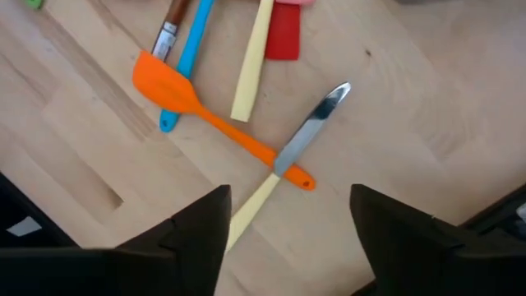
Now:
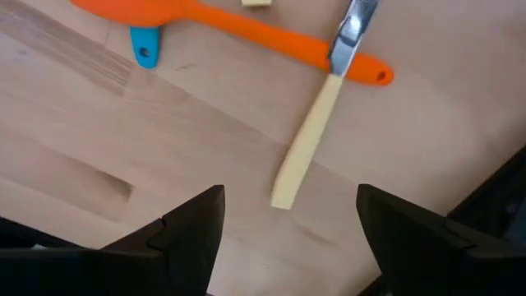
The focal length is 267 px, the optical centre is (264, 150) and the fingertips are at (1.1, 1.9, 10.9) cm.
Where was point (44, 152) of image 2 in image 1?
[73, 156]
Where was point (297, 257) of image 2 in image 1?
out of view
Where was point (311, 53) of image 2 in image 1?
[265, 156]
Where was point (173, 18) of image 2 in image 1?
[189, 112]
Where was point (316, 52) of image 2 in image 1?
[268, 156]
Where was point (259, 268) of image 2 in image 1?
out of view
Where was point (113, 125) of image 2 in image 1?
[128, 156]
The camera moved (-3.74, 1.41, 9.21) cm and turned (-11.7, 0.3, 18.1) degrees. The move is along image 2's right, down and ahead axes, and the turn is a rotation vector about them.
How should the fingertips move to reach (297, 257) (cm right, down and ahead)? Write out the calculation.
Match in image 1: out of view, so can't triangulate
Depth ≈ 25.0 cm
Right of the camera = (x − centre x) × depth ÷ focal length = (297 − 264) × 25.0 ÷ 267 = 3.1 cm
Down from the camera = (y − centre y) × depth ÷ focal length = (257 − 150) × 25.0 ÷ 267 = 10.0 cm
Offset = (right, down, depth) − fingertips = (3.1, 10.0, 25.0) − (1.1, 1.9, 10.9) = (2.0, 8.1, 14.1) cm
Would closing now pinch that exact spot? no
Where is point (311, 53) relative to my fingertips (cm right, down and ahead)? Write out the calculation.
Match in image 1: (265, 156)
Lens distortion: small
Corrected for the turn = (265, 156) rotated by (11.7, -0.3, -18.1) degrees = (257, 101)
Disparity in x = 257 − 311 = -54 px
Pixels from centre = 257 − 264 = -7 px
Depth = (focal length × move right − pixels from centre × move ahead) ÷ disparity = (267 × (-3.74) − (-7) × 9.21) ÷ (-54) = (-998.58 − (-64.47)) ÷ (-54) = -934.11 ÷ (-54) = 17.3 cm
Right of the camera = (x − centre x) × depth ÷ focal length = (311 − 264) × 17.3 ÷ 267 = 3.0 cm
Down from the camera = (y − centre y) × depth ÷ focal length = (53 − 150) × 17.3 ÷ 267 = -6.3 cm
Offset = (right, down, depth) − fingertips = (3.0, -6.3, 17.3) − (1.1, 1.9, 10.9) = (1.9, -8.2, 6.4) cm
Would closing now pinch that exact spot? no
